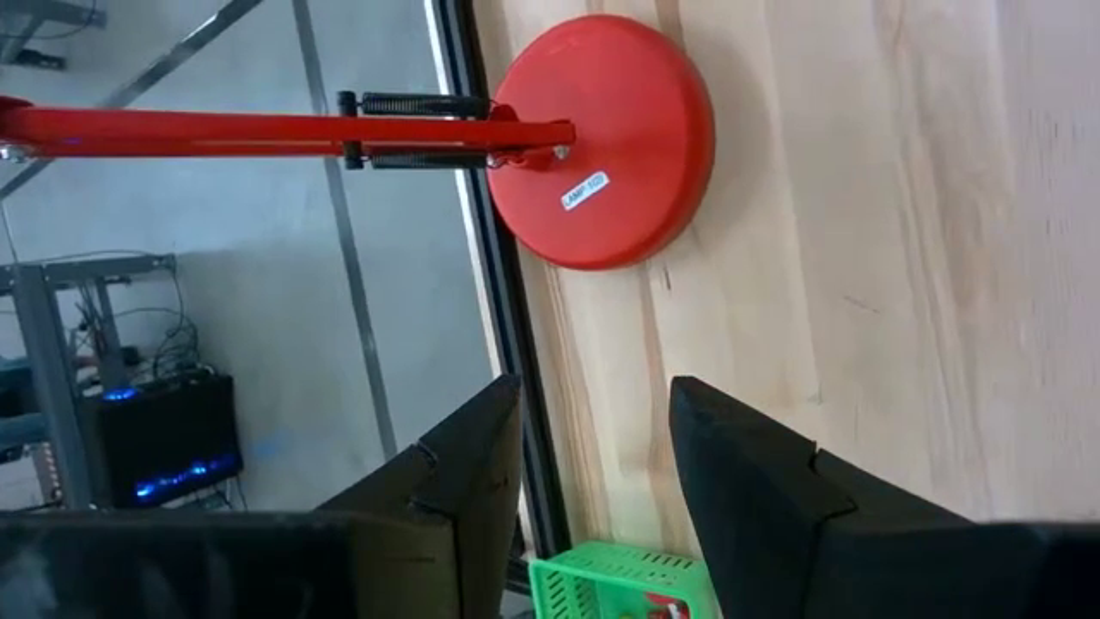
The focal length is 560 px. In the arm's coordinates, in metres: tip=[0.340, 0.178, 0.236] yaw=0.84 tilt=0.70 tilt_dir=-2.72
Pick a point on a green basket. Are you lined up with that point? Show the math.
Green basket: pixel (609, 576)
Spot straight below the gripper: (840, 322)
Error right in the image ~ -0.110 m
Error up in the image ~ -0.155 m
Image right, in the arm's axes = (cos(yaw), sin(yaw)) = (cos(0.84), sin(0.84)) = (0.667, 0.745)
Image up, in the arm's axes = (-sin(yaw), cos(yaw)) = (-0.745, 0.667)
Move = error right * image right + error up * image up = -0.110 * (0.667, 0.745) + (-0.155) * (-0.745, 0.667) = (0.042, -0.185) m
New position = tip + move = (0.340, 0.178) + (0.042, -0.185) = (0.382, -0.007) m
Length of the move = sqrt(0.042**2 + (-0.185)**2) = 0.190 m
Lined up (within 0.02 m)? 0.190 >= 0.02, so no
